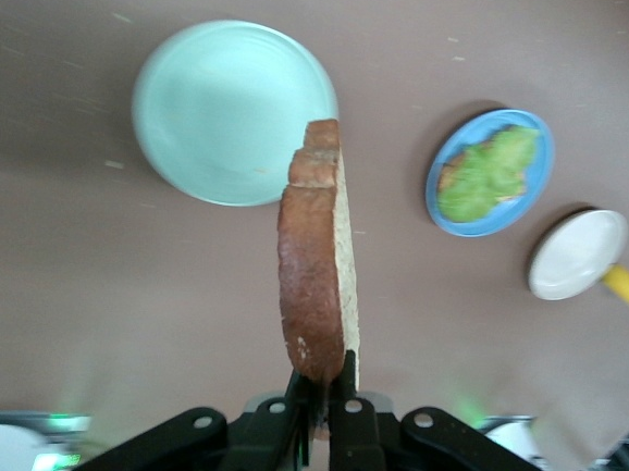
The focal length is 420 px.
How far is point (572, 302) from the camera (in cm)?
87.3
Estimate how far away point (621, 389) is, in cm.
120.3
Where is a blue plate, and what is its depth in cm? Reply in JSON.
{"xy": [482, 127], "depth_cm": 56.6}
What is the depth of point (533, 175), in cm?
62.9
